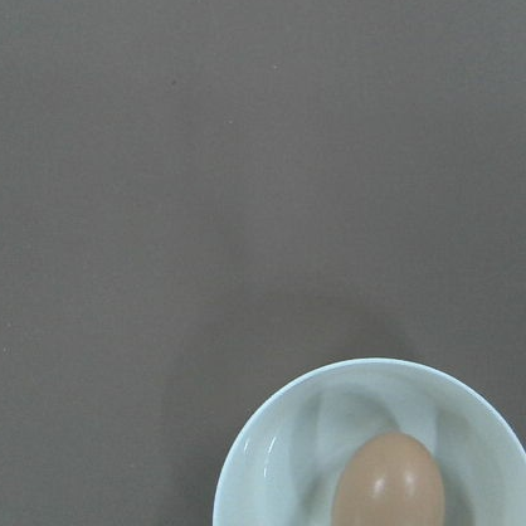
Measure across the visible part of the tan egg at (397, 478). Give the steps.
Physical size ≈ 4.0 cm
Edge pixels: (340, 478), (441, 478)
Size in the image = 441 − 340 = 101 px
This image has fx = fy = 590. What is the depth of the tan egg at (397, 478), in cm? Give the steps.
Depth = focal length × physical size ÷ size in the image = 590 × 4.0 ÷ 101 = 23.4 cm
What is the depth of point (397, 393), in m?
0.257
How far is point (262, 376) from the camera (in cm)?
26.4
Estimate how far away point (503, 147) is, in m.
0.273
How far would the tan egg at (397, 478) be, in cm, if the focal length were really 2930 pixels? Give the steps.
Depth = focal length × physical size ÷ size in the image = 2930 × 4.0 ÷ 101 = 116.0 cm
